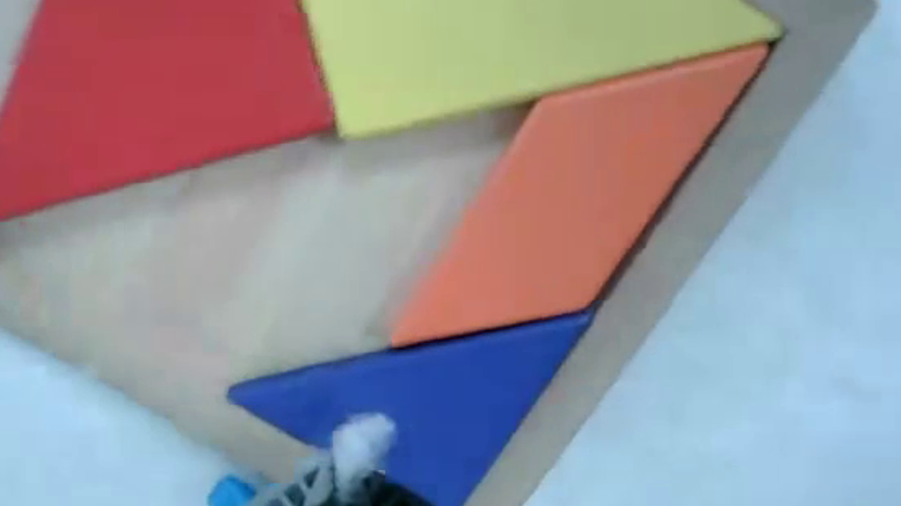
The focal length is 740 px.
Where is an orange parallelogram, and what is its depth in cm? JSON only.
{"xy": [581, 204], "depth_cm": 12.1}
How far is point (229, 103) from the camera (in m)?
0.122
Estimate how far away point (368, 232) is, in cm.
13.2
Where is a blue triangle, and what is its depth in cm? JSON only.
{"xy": [434, 395], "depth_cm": 13.4}
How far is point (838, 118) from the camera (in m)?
0.122
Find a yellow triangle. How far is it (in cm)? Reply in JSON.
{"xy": [516, 28], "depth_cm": 11.6}
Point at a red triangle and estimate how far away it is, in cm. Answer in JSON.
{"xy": [139, 77], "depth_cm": 12.2}
